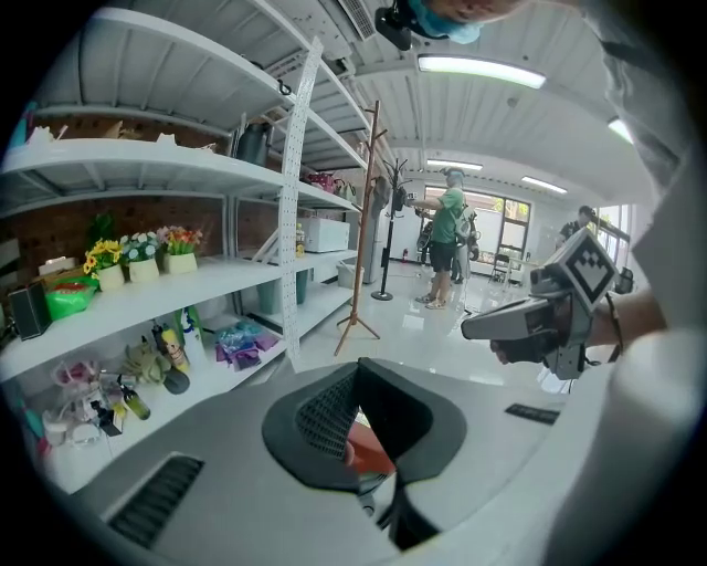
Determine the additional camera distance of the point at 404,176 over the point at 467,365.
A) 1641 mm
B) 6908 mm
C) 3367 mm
C
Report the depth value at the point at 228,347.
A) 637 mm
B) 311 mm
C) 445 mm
A
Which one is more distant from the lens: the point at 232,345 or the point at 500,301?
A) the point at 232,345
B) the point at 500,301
B
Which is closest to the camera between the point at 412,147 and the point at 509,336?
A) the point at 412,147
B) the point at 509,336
B
